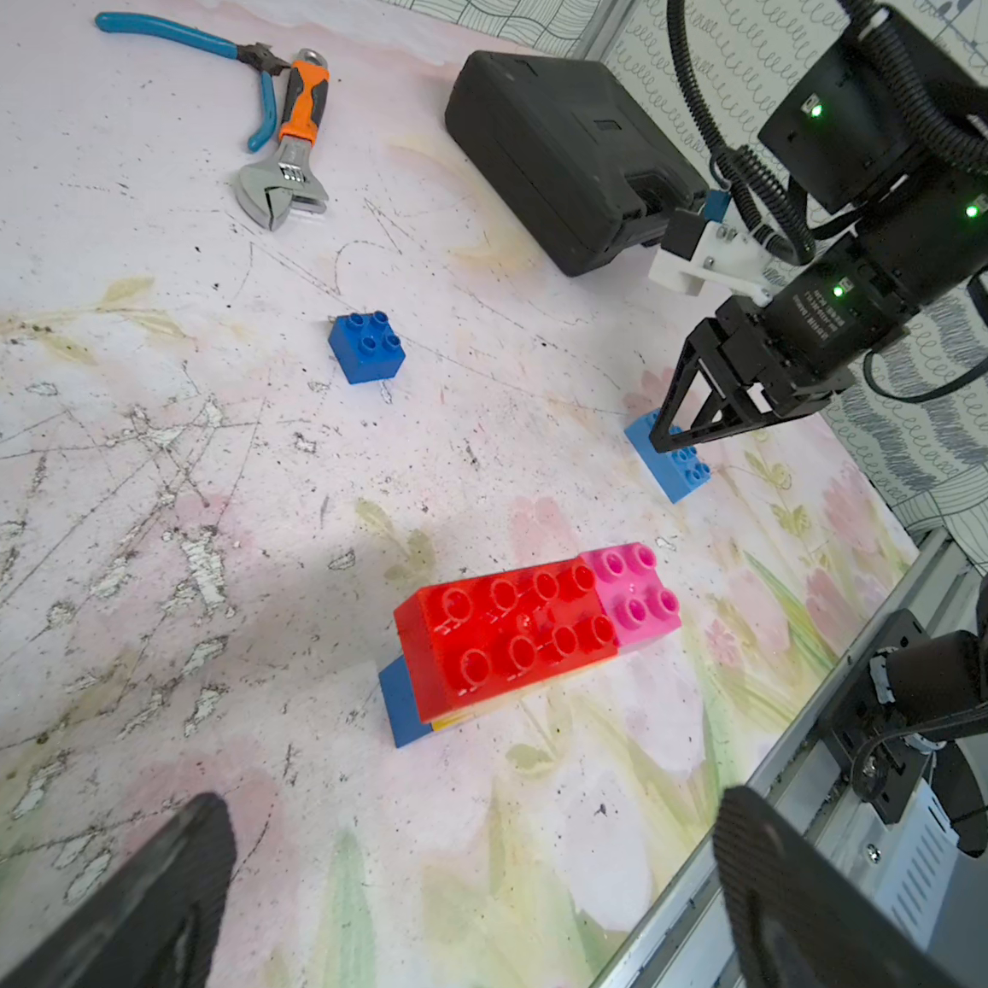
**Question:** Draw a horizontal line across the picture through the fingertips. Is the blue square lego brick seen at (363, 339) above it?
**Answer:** yes

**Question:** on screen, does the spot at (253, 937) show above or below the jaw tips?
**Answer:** below

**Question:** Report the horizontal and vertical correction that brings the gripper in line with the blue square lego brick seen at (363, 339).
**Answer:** left by 0.061 m and up by 0.018 m

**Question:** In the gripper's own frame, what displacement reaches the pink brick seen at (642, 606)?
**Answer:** right by 0.055 m, down by 0.027 m and forward by 0.091 m

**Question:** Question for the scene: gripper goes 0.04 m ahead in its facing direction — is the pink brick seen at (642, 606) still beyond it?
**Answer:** yes

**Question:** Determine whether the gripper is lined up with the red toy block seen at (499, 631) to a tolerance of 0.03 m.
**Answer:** yes

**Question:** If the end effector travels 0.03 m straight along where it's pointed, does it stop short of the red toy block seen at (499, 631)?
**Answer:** yes

